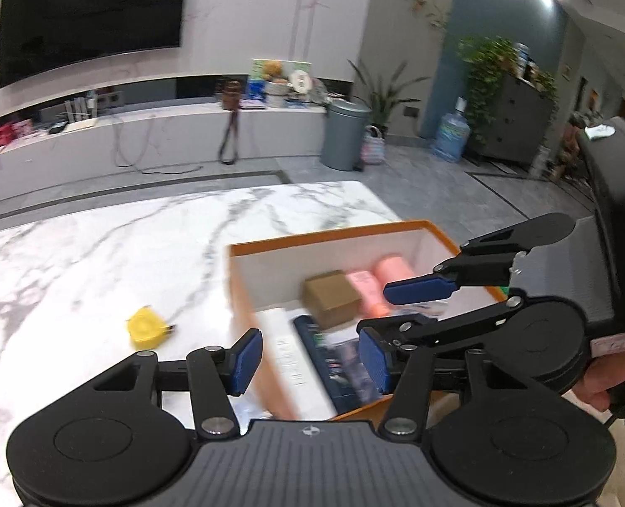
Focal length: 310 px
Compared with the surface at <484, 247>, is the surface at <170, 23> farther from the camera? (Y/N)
Y
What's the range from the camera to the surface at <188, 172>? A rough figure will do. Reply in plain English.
The surface at <188, 172> has a depth from the camera of 1.6 m.
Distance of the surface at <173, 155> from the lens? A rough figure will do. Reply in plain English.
In camera coordinates, the surface at <173, 155> has a depth of 1.6 m.
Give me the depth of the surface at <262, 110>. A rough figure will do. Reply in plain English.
The depth at the surface at <262, 110> is 1.7 m.
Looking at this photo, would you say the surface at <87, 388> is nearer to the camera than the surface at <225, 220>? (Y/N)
Y
